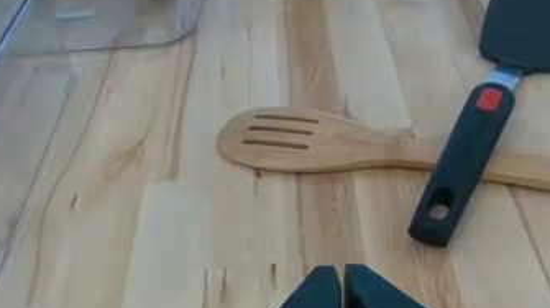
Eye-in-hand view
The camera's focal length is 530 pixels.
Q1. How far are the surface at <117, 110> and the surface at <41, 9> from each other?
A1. 17.3 centimetres.

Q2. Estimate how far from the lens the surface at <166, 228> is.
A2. 31.3 centimetres.

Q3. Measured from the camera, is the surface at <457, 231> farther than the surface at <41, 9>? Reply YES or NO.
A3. NO.

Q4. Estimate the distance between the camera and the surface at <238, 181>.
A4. 33.4 centimetres.

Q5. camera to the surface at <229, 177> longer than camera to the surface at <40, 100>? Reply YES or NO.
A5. NO.

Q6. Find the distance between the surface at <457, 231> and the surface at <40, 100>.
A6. 32.6 centimetres.

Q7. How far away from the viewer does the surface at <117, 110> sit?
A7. 40.3 centimetres.

